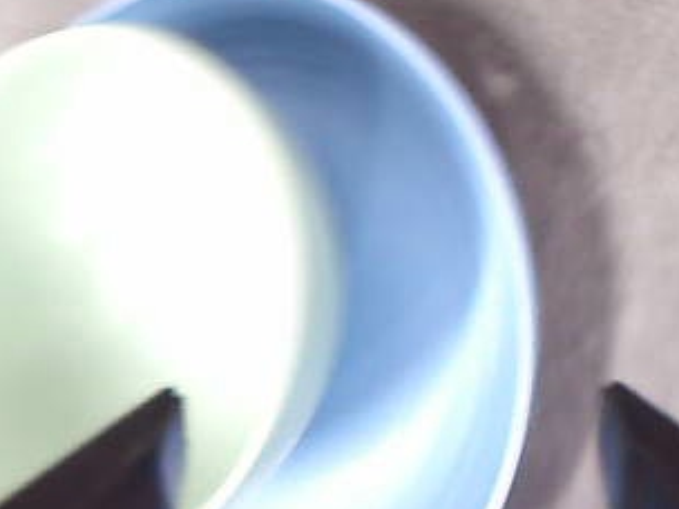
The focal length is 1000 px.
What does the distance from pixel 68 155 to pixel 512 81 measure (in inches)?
4.80

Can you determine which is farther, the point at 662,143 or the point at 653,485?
the point at 662,143

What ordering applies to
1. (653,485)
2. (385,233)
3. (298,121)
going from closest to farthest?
(653,485) → (385,233) → (298,121)

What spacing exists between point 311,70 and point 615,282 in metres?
0.098

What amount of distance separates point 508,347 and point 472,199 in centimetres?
3.7

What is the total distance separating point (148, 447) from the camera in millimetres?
109

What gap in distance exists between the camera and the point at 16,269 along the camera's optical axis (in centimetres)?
29.0

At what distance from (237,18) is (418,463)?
0.422 feet

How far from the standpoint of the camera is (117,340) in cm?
29.1

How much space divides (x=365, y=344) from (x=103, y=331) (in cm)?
8.2

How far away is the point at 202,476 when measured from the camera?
24.2 cm

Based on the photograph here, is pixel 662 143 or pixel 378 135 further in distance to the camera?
pixel 378 135

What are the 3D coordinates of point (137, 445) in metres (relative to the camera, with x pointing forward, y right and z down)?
(0.108, -0.021, 0.020)

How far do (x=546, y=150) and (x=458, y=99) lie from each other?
31mm

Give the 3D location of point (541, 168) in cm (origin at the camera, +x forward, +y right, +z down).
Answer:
(24.7, 5.0, -2.1)

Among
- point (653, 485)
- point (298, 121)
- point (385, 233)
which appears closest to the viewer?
point (653, 485)

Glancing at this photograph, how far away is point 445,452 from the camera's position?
0.824ft

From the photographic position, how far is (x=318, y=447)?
0.865 ft

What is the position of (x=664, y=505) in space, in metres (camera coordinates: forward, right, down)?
(0.098, 0.031, 0.024)

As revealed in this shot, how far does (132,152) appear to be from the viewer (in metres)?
0.277

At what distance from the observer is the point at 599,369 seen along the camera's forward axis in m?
0.239

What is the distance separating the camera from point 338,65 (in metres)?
0.263

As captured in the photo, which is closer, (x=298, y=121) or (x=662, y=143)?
(x=662, y=143)
